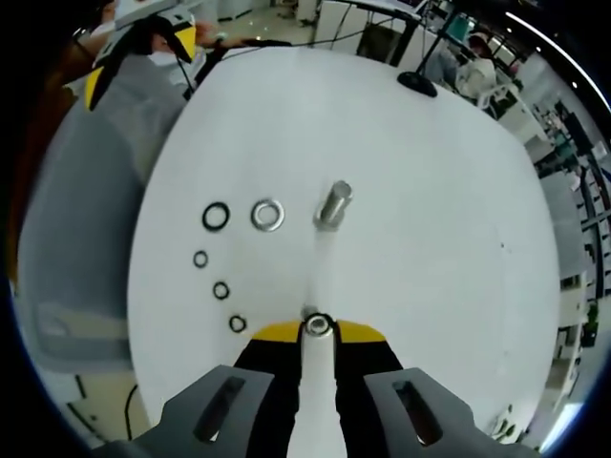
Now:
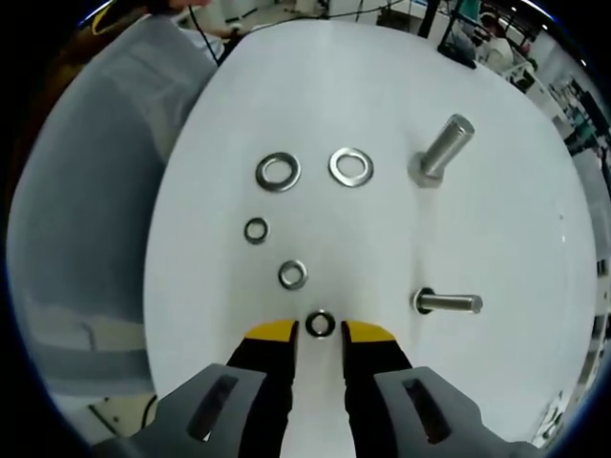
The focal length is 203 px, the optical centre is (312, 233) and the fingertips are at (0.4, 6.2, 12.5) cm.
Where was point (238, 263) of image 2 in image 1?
[190, 281]
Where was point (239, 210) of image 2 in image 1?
[191, 242]
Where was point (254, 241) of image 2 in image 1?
[199, 267]
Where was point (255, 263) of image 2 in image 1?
[200, 281]
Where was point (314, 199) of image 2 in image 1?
[240, 238]
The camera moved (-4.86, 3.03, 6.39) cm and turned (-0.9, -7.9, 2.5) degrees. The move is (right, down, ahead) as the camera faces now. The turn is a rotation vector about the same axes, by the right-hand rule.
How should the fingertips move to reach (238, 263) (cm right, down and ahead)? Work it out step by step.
Match in image 1: (190, 281)
Lens distortion: too large to triangulate
Estimated depth ≈ 13.3 cm
Right of the camera ≈ -5.1 cm
Down from the camera ≈ 2.1 cm
From the fingertips = (right, down, depth) − fingertips = (-5.1, 2.1, 13.3) − (0.4, 6.2, 12.5) = (-5.5, -4.1, 0.8) cm
Between the fingers? no
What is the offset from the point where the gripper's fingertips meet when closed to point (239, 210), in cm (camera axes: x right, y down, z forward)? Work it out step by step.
Match in image 1: (191, 242)
Lens distortion: too large to triangulate
Estimated depth ≈ 14.4 cm
Right of the camera ≈ -5.5 cm
Down from the camera ≈ -1.7 cm
From the fingertips = (right, down, depth) − fingertips = (-5.5, -1.7, 14.4) − (0.4, 6.2, 12.5) = (-5.9, -7.9, 1.9) cm
Between the fingers? no
